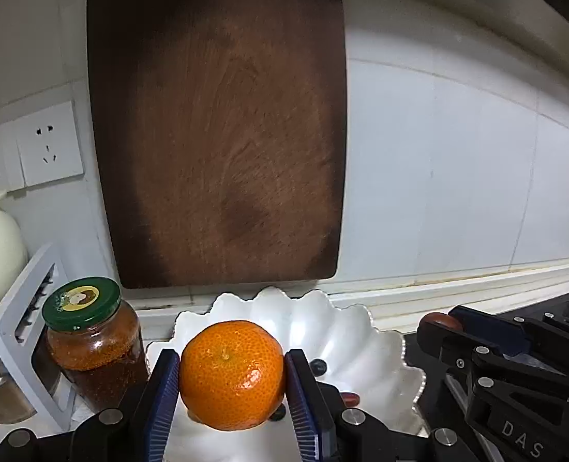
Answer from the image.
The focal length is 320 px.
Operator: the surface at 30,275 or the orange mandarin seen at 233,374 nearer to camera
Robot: Looks like the orange mandarin seen at 233,374.
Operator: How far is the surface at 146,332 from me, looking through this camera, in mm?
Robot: That's 393 millimetres.
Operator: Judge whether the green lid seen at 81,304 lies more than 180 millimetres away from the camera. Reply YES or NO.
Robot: YES
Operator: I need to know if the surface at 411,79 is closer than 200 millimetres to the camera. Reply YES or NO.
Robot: NO
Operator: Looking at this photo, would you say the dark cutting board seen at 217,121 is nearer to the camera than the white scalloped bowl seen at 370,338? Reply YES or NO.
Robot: YES
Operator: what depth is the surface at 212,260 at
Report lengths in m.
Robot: Approximately 0.355 metres.
